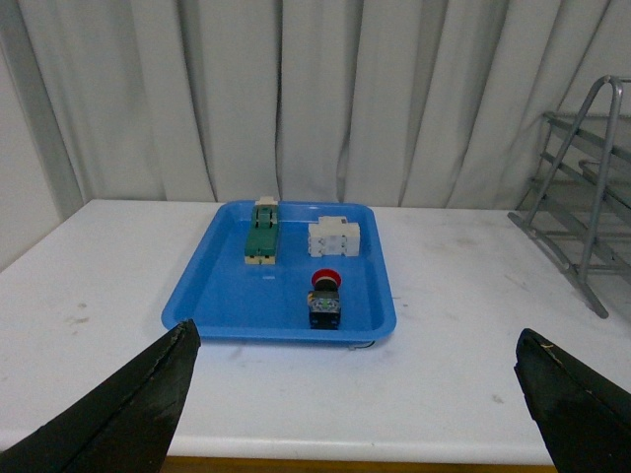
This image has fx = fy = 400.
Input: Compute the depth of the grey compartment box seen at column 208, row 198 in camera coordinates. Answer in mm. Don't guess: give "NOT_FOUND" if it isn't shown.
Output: NOT_FOUND
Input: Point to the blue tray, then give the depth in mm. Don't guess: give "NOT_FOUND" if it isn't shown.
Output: column 221, row 286, 526 mm
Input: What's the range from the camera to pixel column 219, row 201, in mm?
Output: 734 mm.
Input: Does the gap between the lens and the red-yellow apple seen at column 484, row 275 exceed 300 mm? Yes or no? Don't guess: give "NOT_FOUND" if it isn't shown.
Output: NOT_FOUND
